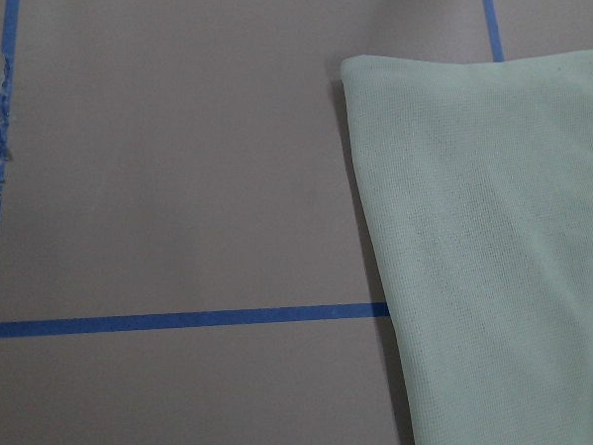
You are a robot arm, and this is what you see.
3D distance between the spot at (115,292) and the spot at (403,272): 20.4 cm
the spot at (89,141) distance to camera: 33.7 cm
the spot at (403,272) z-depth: 33.9 cm
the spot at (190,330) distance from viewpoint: 31.3 cm
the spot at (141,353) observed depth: 30.5 cm
